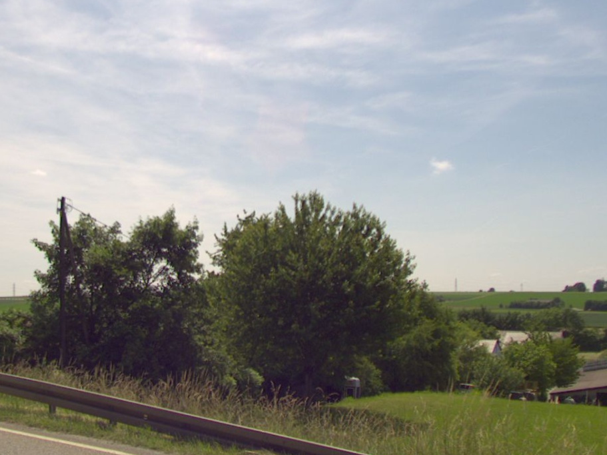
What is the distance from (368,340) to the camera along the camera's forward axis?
79.1 feet

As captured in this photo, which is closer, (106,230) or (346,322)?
(346,322)

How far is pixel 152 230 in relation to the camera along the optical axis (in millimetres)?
33996

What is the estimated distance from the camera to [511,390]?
62009mm

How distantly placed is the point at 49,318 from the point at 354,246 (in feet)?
58.2

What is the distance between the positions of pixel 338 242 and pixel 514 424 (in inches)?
353

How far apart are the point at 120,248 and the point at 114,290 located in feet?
8.59

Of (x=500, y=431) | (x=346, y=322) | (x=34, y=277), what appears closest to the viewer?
(x=500, y=431)

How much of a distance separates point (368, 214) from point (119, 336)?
13011 millimetres

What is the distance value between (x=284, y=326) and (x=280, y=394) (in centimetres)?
2730

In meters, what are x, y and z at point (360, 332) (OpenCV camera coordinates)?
(2.07, 3.75, 24.89)

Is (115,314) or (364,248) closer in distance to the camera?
(364,248)

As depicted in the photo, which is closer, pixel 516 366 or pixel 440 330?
pixel 516 366

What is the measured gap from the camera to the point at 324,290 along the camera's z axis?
24.1 meters

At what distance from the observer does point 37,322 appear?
107 ft

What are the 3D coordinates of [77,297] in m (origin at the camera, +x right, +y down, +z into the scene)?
(-11.45, 3.38, 32.48)

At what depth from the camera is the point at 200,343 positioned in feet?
107

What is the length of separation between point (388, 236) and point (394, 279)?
6.03ft

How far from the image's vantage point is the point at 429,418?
26.8 metres

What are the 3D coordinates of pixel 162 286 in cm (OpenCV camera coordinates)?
(-745, 302, 3454)

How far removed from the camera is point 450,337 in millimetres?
75402

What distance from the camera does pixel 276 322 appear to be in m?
24.4

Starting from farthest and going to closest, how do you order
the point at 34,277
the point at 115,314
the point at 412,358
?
1. the point at 412,358
2. the point at 34,277
3. the point at 115,314
